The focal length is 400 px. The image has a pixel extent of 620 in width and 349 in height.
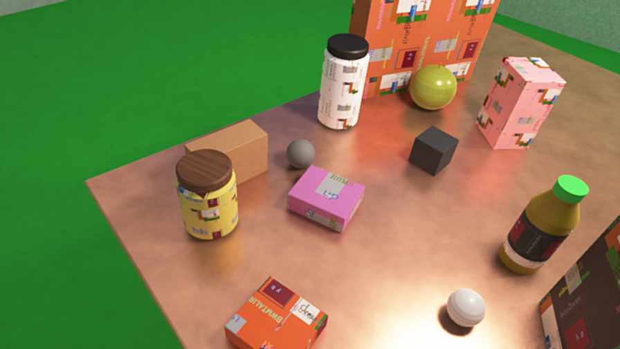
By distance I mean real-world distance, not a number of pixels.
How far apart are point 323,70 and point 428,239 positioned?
301mm

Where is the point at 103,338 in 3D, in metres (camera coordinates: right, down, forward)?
(-0.596, 0.474, 1.160)

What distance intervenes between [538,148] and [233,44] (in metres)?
2.188

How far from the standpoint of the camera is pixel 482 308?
421 millimetres

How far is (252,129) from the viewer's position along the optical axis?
55.6 centimetres

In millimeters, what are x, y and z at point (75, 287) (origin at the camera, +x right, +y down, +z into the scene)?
(-741, 357, 1269)

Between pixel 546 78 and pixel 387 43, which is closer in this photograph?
pixel 546 78

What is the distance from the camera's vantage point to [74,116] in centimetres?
189.3

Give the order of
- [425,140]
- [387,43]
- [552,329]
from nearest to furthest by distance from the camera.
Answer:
[552,329]
[425,140]
[387,43]

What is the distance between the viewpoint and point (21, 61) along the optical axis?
7.250ft

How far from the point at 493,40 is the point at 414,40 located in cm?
40.5

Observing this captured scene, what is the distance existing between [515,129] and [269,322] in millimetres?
501

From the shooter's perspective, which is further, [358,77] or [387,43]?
[387,43]

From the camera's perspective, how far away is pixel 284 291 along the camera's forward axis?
429 mm

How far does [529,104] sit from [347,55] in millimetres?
292

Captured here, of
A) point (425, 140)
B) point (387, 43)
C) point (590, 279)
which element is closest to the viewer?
point (590, 279)

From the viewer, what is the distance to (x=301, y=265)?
0.484 meters

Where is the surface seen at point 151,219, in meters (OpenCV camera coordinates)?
(-0.203, 0.057, 0.517)

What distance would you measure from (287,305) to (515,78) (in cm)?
48.4

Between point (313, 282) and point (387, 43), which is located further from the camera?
point (387, 43)

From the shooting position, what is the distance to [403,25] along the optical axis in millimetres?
686

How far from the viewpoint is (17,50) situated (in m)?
2.286

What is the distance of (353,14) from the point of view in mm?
690
